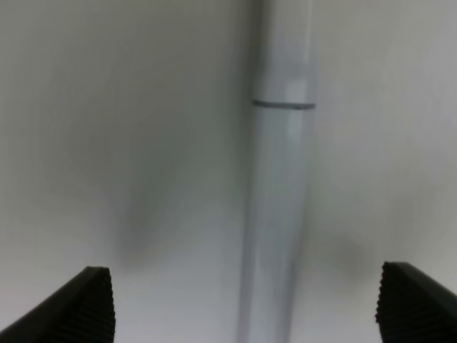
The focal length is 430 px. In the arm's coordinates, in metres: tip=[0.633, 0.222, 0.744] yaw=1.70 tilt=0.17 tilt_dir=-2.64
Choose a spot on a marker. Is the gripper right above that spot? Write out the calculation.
Marker: pixel (278, 214)
Where the gripper would land: (244, 273)
Gap right in the picture ≈ 0.010 m
Gap up in the picture ≈ 0.019 m
Picture right, in the arm's axes = (cos(yaw), sin(yaw)) = (cos(1.70), sin(1.70)) = (-0.129, 0.992)
Picture up, in the arm's axes = (-sin(yaw), cos(yaw)) = (-0.992, -0.129)
Move = gap right * picture right + gap up * picture up = 0.010 * (-0.129, 0.992) + 0.019 * (-0.992, -0.129) = (-0.020, 0.007) m
New position = tip + move = (0.633, 0.222) + (-0.020, 0.007) = (0.613, 0.229) m
Distance to move = sqrt((-0.020)^2 + 0.007^2) = 0.021 m
Lined up (within 0.02 m)? 0.021 >= 0.02, so no
